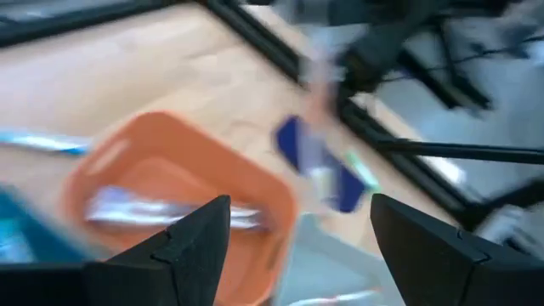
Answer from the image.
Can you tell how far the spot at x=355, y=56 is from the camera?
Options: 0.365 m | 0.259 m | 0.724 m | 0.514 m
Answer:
0.514 m
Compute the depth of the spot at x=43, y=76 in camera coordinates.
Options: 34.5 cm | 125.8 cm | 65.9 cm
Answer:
34.5 cm
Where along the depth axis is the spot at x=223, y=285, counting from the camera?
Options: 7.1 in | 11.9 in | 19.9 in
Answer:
11.9 in
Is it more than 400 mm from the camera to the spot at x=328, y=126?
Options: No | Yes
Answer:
Yes
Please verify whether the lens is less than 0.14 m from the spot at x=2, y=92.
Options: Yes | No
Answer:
No
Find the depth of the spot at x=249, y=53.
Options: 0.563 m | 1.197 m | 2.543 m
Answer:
0.563 m
